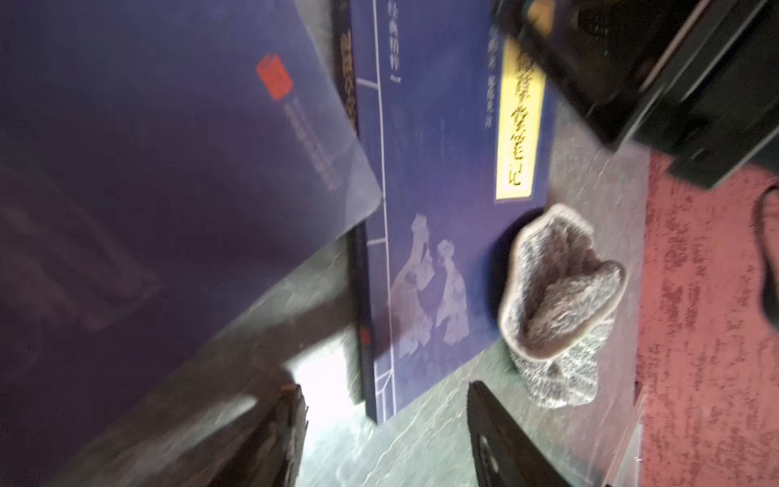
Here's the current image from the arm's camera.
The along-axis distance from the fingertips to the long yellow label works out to 0.103 m.
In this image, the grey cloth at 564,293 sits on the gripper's right.
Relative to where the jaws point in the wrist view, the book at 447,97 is 0.087 m up.
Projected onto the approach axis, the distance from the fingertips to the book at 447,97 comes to 0.071 m.
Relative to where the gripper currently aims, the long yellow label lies 0.073 m to the right and 0.094 m up.
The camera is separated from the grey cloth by 0.160 m.
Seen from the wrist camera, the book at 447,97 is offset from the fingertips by 0.027 m to the right.
